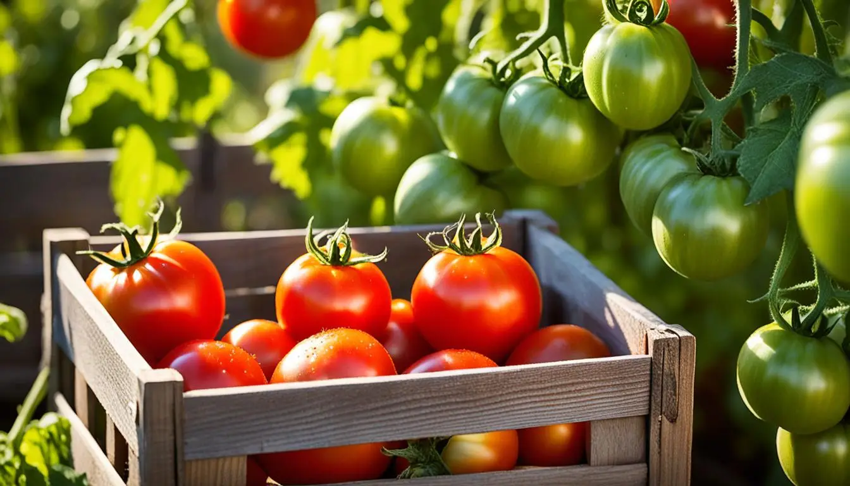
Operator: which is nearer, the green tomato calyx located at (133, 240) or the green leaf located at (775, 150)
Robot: green leaf
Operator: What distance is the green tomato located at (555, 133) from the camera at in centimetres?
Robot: 93.3
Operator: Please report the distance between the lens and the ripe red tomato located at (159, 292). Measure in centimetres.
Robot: 91.1
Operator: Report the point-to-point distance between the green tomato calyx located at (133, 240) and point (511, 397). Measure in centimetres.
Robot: 25.2
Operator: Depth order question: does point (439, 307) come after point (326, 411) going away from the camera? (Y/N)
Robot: Y
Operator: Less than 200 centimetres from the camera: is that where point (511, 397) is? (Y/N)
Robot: Y
